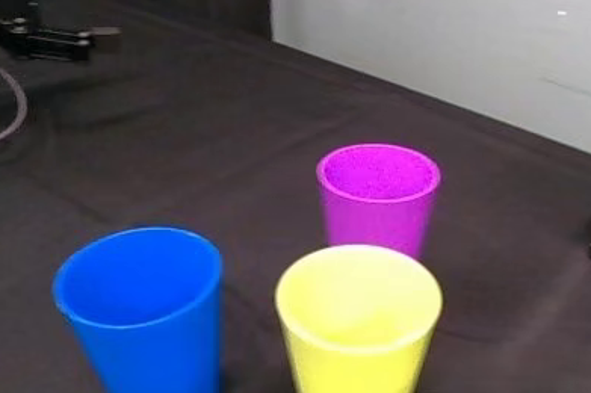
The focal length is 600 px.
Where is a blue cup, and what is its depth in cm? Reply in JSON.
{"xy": [138, 293], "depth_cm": 27.7}
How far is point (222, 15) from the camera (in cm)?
99.9
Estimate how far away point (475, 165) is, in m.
0.50
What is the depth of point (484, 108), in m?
0.89
